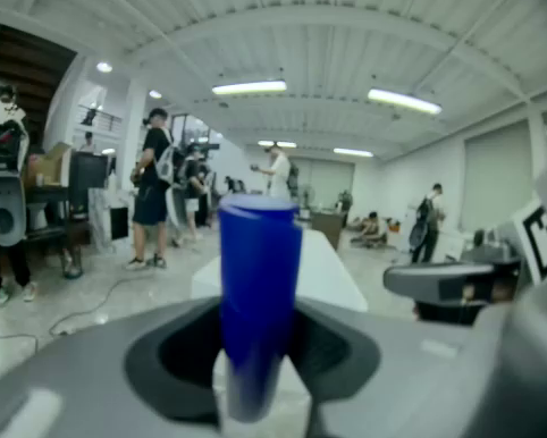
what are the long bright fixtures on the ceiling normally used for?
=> They're used to light up the room.
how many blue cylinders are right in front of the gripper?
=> just one
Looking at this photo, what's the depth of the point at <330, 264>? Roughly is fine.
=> Approx. 1.0 m
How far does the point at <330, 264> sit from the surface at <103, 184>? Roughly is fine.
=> Approx. 2.8 m
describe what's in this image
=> A dark blue cylindrical object stands upright close to the camera in a large white workshop-like room, with several people standing and working in the background.
